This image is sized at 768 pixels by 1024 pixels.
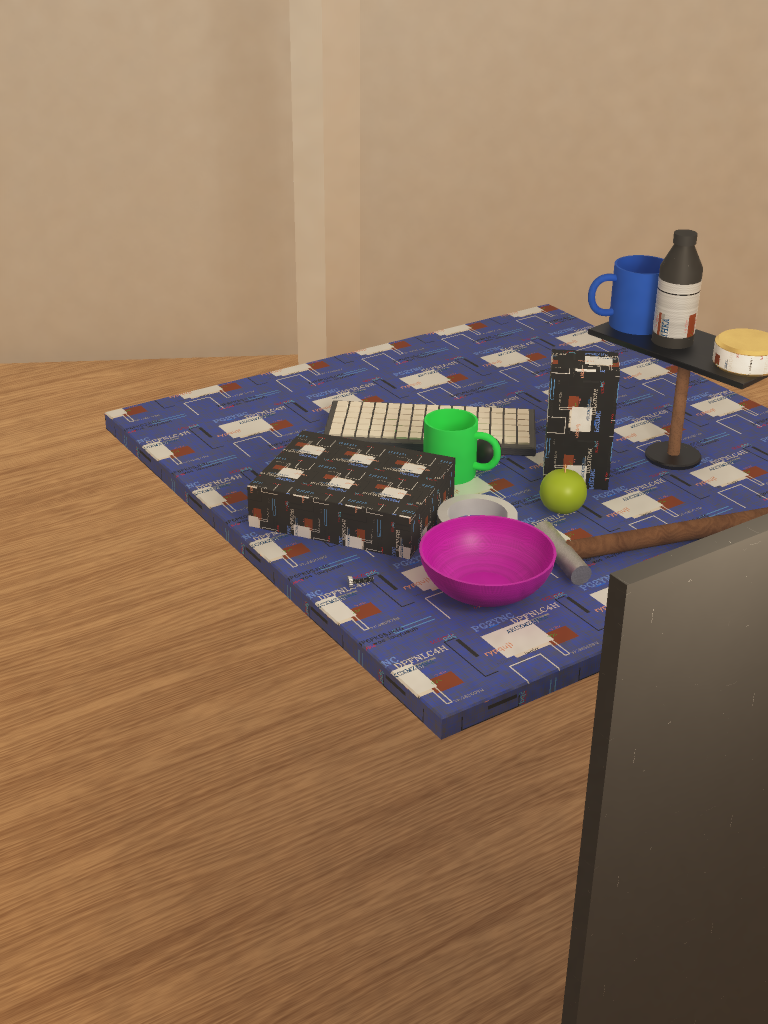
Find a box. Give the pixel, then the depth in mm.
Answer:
(582, 414), 1740 mm

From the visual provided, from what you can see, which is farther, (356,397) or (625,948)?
(356,397)

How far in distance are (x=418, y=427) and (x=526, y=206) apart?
6.971ft

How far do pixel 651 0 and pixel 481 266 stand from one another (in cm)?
85.4

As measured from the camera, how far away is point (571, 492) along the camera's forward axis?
1699mm

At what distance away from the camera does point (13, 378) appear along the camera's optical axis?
3848 mm

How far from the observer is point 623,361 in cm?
217.1

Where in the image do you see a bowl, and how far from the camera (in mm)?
[487, 559], 1613 mm

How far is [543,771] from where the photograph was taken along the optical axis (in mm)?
2381

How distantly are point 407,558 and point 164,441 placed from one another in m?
0.464

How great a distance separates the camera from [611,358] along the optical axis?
1.740 m

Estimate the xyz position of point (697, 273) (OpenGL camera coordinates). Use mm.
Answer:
(405, 308, -1730)

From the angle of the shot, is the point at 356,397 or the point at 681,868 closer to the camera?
the point at 681,868

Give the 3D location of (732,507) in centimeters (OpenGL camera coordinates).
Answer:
(45.6, 0.6, -175.2)

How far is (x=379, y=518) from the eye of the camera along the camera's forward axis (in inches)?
63.75

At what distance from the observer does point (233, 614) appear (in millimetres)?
2806

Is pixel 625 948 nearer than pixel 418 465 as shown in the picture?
Yes

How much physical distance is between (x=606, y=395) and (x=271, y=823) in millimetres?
985

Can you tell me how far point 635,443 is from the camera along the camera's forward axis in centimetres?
191.3
